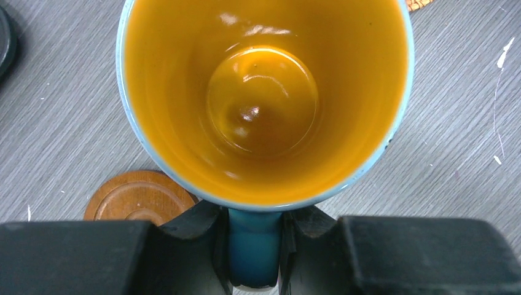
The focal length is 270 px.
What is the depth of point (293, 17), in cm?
11.4
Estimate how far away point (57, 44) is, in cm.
24.3
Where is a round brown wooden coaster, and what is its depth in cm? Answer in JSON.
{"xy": [140, 196], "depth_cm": 23.1}
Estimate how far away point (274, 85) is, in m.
0.137
